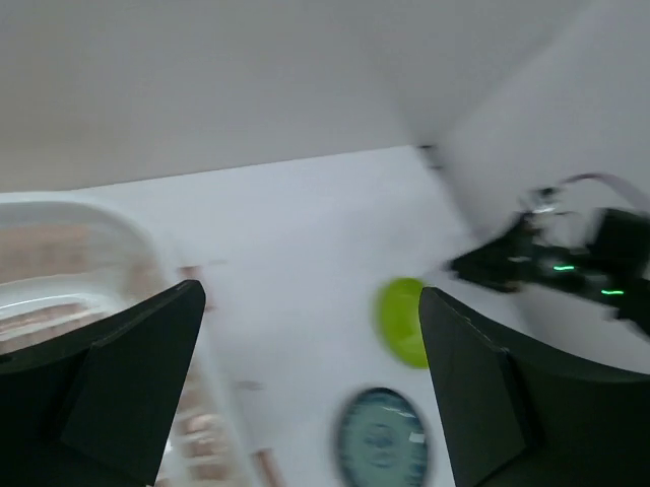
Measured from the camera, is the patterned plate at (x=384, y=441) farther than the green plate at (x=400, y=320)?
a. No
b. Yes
a
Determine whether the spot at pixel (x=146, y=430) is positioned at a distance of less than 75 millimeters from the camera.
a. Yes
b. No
b
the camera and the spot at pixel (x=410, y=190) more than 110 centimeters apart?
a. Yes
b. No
b
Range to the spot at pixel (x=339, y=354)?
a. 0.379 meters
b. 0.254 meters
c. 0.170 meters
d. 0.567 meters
d
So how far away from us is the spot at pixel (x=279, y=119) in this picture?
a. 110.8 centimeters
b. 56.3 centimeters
b
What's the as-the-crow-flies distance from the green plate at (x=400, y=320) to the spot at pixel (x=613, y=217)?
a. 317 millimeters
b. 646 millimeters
a
